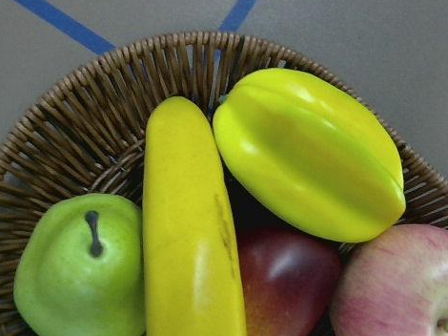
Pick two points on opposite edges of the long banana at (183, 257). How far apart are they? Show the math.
Real span ≈ 3.6 cm
Edge pixels: (144, 259), (236, 255)
Apparent span = sqrt((236 - 144)^2 + (259 - 255)^2) = 92 px
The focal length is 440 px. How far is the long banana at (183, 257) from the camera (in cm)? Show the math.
Distance from the camera = focal length * real span / apparent span = 440 * 3.6 / 92 = 17.2 cm
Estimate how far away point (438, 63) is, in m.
0.277
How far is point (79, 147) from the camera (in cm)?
23.6
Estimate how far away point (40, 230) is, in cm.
19.6
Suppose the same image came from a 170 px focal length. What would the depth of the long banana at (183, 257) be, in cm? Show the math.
Distance from the camera = focal length * real span / apparent span = 170 * 3.6 / 92 = 6.7 cm
